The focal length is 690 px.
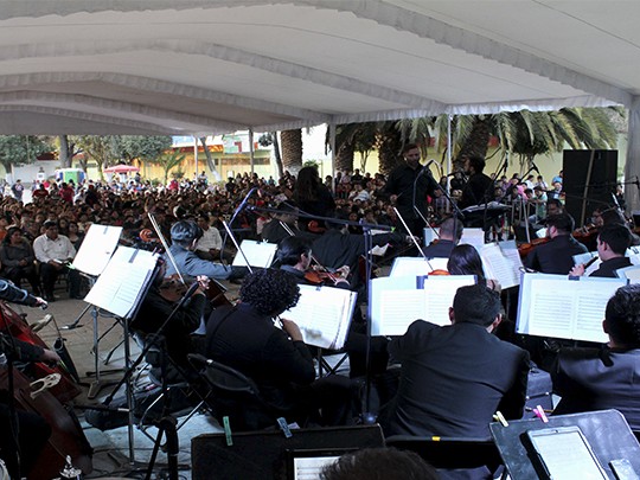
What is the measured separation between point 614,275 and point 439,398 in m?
2.38

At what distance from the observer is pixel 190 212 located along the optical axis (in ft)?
41.3

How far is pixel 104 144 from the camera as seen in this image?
4324 cm

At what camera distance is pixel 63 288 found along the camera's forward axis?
34.5 ft

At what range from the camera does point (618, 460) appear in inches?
84.9

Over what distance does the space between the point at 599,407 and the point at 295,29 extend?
24.0ft

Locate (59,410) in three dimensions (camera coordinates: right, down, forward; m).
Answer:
(-1.49, 0.98, 3.92)

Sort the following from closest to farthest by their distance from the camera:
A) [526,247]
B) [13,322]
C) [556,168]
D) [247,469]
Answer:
1. [247,469]
2. [13,322]
3. [526,247]
4. [556,168]

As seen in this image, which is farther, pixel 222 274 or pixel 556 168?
pixel 556 168

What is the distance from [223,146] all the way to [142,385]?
40123mm

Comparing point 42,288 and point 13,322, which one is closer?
point 13,322

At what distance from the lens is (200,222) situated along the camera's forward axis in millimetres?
10869

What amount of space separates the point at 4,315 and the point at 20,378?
0.52 m

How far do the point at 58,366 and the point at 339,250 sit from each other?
262 centimetres

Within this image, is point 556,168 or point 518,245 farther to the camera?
point 556,168

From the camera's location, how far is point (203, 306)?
5.18 meters

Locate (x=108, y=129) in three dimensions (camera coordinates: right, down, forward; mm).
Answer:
(-6333, -3300, 20487)

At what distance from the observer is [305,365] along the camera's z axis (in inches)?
137

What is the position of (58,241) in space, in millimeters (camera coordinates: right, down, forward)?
(-3745, 17, 9799)

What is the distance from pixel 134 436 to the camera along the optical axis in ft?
15.4

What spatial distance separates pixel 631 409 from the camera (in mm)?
2722

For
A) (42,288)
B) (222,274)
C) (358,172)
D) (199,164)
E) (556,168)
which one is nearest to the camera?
(222,274)

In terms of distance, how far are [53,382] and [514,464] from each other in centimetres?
253
